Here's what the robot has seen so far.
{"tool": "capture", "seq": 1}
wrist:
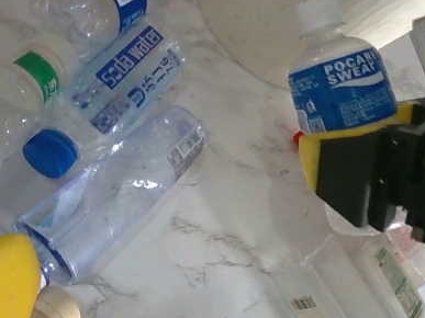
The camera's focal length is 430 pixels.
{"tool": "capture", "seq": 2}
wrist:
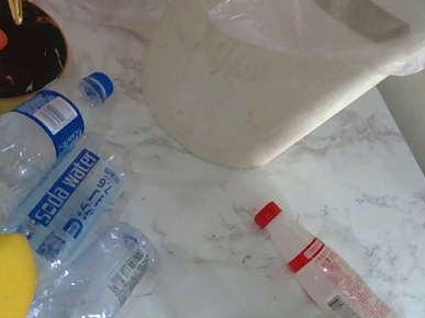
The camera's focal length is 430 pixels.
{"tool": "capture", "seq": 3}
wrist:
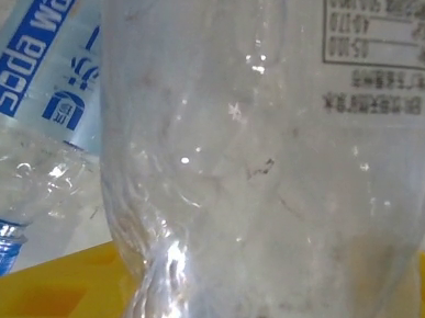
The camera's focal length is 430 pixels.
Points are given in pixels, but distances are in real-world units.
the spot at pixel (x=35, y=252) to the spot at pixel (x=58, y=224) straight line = 0.017m
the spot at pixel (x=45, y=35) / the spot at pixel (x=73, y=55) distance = 0.014m
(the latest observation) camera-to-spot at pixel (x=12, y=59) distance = 0.173m
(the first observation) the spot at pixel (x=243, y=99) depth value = 0.466m
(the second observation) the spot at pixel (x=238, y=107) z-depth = 0.421m
